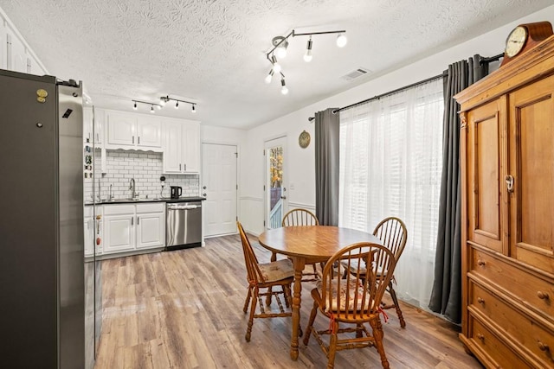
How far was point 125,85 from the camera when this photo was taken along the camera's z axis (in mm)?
3221

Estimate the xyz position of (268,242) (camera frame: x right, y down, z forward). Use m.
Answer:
(-0.07, 0.49, 2.12)

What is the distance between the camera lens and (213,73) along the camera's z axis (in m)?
2.86

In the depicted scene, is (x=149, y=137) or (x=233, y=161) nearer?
(x=149, y=137)

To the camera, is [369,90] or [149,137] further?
[149,137]

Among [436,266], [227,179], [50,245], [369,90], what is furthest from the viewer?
[227,179]

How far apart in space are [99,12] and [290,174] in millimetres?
3338

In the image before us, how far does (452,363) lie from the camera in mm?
1770

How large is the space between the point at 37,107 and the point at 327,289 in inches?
80.7

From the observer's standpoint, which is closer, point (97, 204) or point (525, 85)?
point (525, 85)

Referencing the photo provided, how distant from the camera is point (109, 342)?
6.55 feet

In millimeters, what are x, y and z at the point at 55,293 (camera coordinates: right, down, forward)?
(-1097, 541, 1251)

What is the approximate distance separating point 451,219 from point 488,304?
74 cm

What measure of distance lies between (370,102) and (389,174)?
91cm

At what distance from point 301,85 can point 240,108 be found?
1393 millimetres

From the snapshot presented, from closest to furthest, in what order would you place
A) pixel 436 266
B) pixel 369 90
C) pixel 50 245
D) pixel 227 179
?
1. pixel 50 245
2. pixel 436 266
3. pixel 369 90
4. pixel 227 179

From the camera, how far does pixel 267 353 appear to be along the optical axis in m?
1.88

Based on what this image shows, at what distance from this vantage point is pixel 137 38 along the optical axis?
2.17 metres

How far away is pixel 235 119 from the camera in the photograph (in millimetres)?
5098

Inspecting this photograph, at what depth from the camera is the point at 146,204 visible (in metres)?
4.43

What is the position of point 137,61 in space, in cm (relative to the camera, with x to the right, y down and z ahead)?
(-143, -126, 258)

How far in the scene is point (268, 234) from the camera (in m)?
2.43

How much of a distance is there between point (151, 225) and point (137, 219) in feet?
0.79
